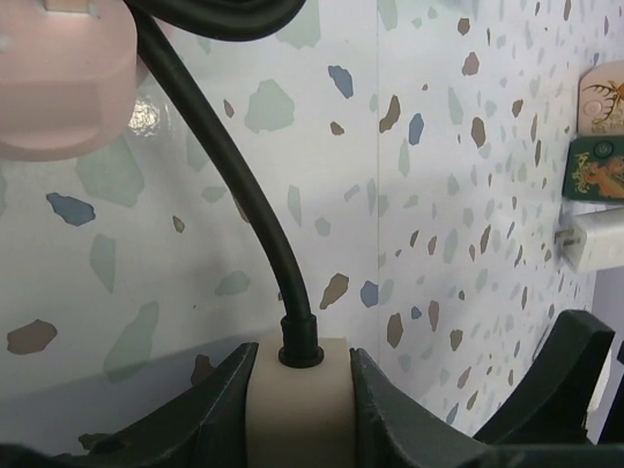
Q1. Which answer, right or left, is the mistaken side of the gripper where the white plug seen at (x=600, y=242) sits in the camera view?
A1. left

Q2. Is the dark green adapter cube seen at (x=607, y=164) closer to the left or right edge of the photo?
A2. right

